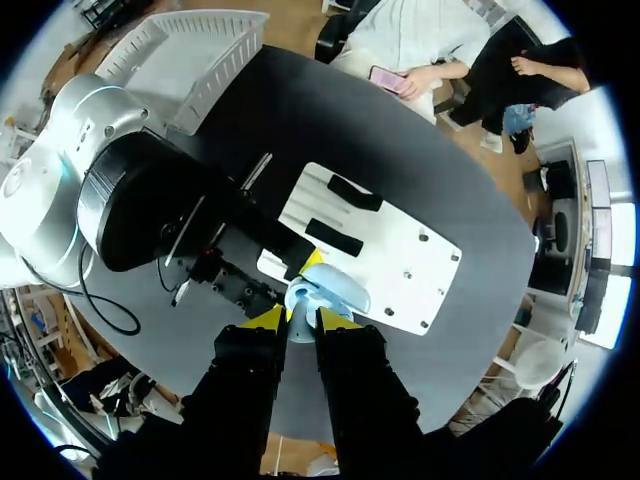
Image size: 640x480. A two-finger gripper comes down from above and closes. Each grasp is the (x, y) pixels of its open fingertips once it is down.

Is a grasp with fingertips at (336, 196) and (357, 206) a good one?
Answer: No

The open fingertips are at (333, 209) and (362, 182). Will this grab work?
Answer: Yes

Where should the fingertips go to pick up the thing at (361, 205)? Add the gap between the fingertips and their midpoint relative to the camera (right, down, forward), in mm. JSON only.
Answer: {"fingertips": [[343, 210], [356, 181]], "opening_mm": 43, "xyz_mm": [54, -48, 268]}

